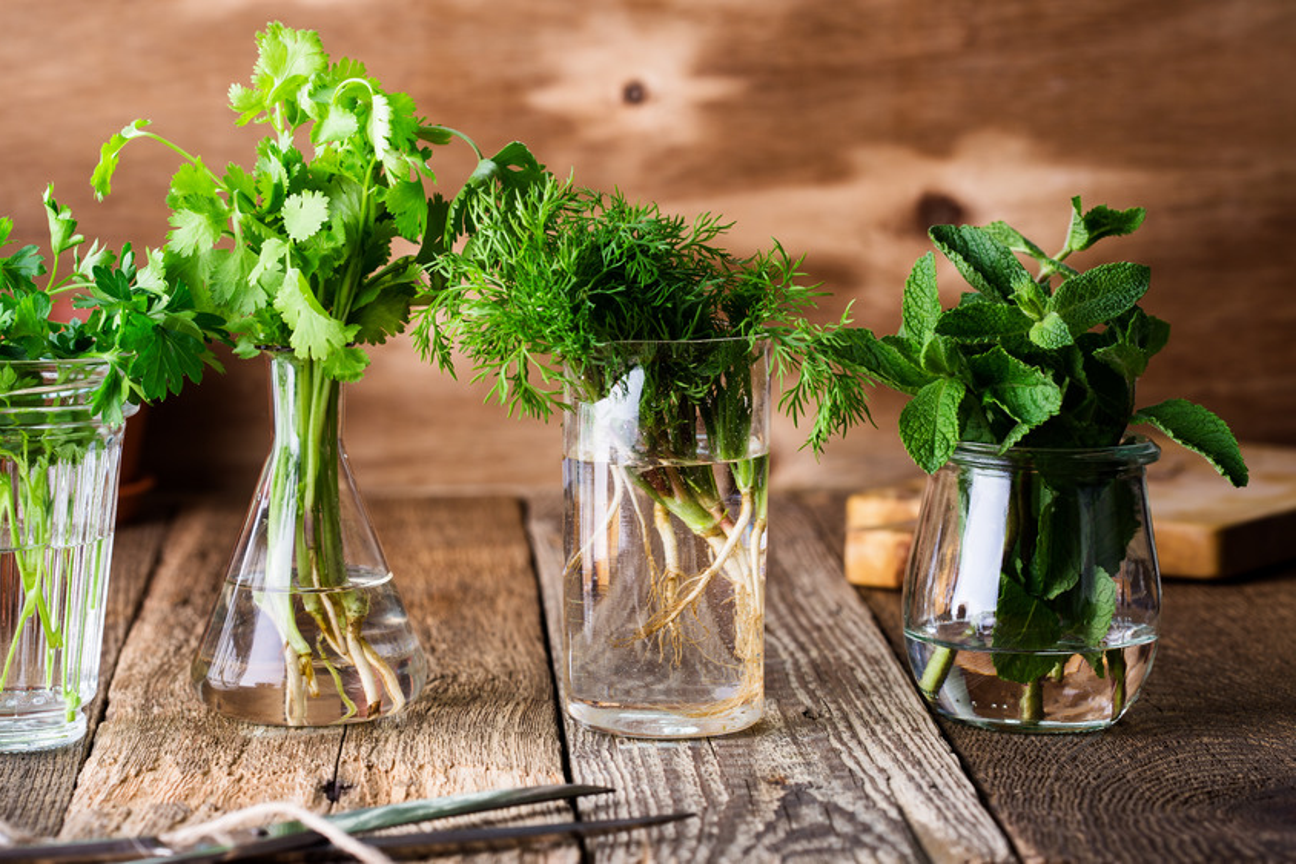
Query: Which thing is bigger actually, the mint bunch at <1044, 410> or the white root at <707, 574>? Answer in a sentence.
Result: In actual size, the bigger of the white root at <707, 574> and the mint bunch at <1044, 410> is the mint bunch.
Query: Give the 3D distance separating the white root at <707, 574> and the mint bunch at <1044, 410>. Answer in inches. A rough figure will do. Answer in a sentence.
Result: Measured point to point, the white root at <707, 574> and the mint bunch at <1044, 410> are 5 inches apart.
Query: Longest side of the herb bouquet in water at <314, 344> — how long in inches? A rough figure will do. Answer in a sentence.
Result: The real-world length of the herb bouquet in water at <314, 344> comes to approximately 10 inches.
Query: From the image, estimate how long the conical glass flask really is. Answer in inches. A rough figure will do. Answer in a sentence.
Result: Measured end to end, the conical glass flask is approximately 5 inches.
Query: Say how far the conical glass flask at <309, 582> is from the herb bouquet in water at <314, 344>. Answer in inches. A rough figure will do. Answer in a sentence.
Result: A straight line from the conical glass flask at <309, 582> to the herb bouquet in water at <314, 344> would be 4 inches long.
